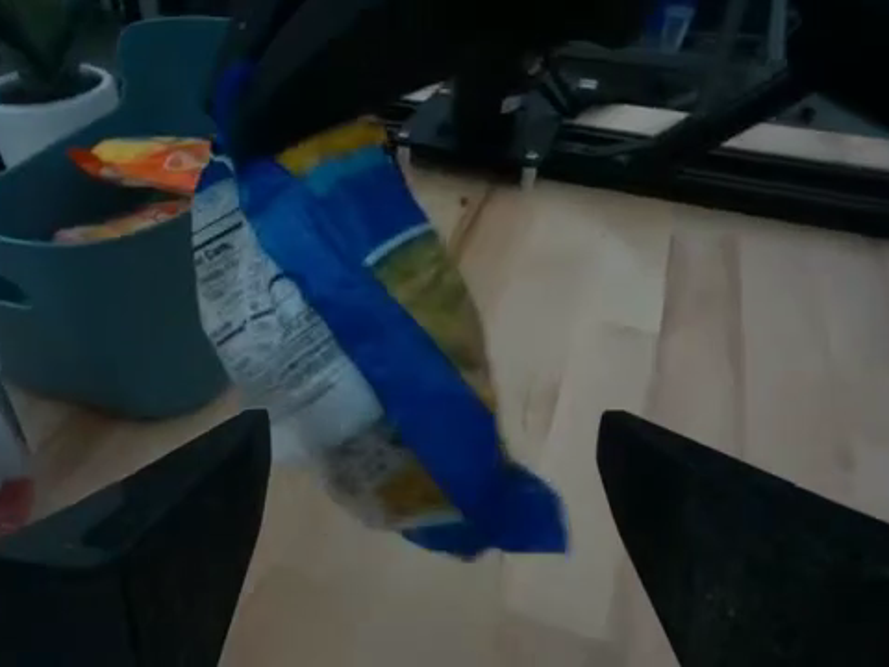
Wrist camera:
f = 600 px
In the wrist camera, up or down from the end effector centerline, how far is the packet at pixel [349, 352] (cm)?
up 2 centimetres
